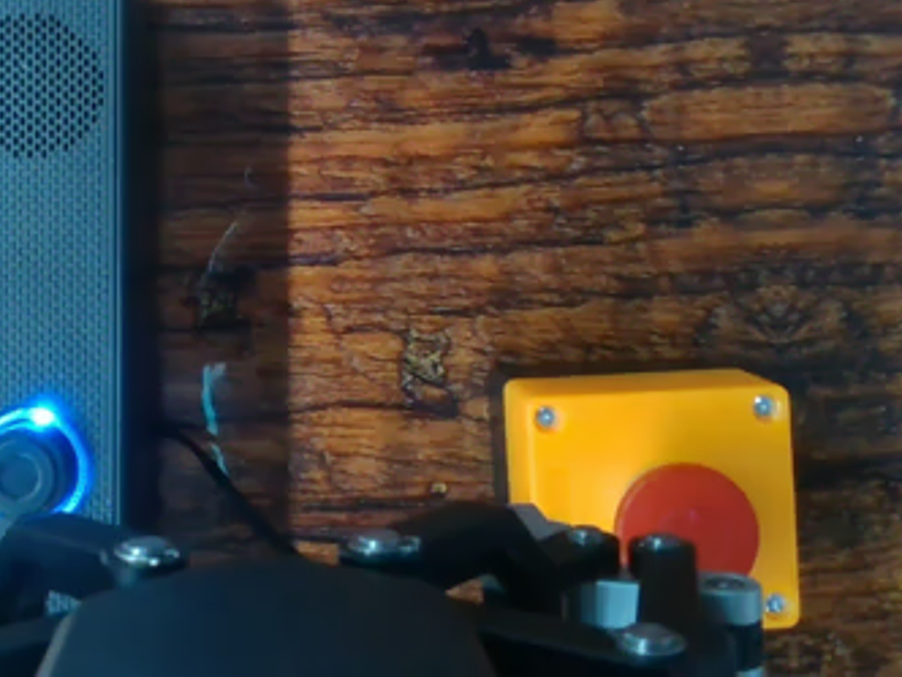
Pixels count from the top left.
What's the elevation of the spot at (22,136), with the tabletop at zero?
Roughly 58 millimetres.
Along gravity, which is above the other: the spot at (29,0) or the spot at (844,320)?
The spot at (29,0).
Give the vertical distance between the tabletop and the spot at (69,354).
Roughly 58 millimetres.
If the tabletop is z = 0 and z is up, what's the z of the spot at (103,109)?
Roughly 61 millimetres.
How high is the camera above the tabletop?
Roughly 428 millimetres.
